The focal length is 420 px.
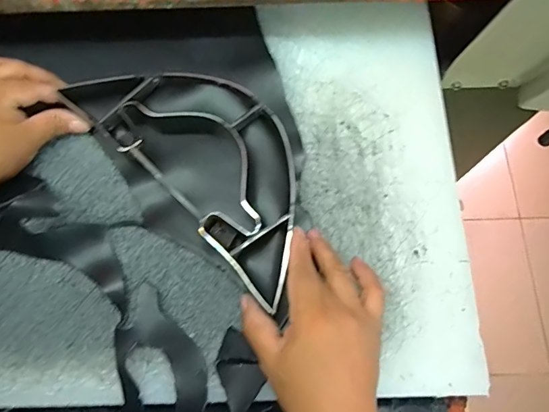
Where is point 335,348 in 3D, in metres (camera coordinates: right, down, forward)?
(0.040, 0.093, 0.275)

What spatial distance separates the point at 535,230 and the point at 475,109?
101.6 centimetres

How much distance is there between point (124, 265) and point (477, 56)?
407mm

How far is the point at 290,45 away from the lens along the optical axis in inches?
16.79

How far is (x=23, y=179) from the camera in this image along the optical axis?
14.80 inches

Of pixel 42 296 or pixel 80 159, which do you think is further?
pixel 80 159

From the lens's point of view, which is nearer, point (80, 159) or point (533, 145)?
point (80, 159)

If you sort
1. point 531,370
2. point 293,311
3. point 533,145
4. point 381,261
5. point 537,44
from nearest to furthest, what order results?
point 293,311 < point 381,261 < point 537,44 < point 531,370 < point 533,145

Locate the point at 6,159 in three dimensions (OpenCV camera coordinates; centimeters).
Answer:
(-22.2, -3.9, 34.9)

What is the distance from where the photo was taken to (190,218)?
365 mm

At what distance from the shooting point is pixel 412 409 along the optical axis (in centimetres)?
35.4

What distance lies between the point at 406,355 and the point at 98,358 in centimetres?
24.5

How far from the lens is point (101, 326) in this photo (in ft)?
1.12

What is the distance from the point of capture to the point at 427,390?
1.079 feet

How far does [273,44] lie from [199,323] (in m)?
0.28

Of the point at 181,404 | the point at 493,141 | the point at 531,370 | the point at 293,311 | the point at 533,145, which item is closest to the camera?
the point at 293,311

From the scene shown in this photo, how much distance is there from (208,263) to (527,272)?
143.5cm

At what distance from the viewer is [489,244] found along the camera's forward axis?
4.985 ft

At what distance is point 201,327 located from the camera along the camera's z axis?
343mm

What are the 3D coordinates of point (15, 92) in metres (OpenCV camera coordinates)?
(-0.214, -0.094, 0.348)

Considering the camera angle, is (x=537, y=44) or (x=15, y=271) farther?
(x=537, y=44)

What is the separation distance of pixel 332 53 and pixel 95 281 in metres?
0.31

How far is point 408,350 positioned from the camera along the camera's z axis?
1.109ft
